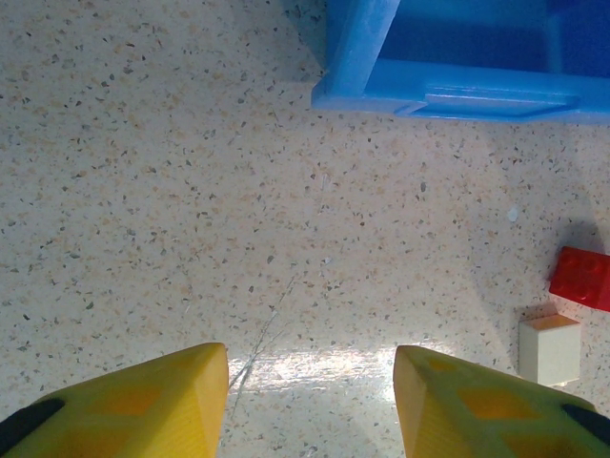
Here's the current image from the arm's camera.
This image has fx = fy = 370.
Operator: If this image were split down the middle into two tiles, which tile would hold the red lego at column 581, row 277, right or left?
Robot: Right.
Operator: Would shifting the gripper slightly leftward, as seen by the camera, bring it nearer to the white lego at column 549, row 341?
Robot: No.
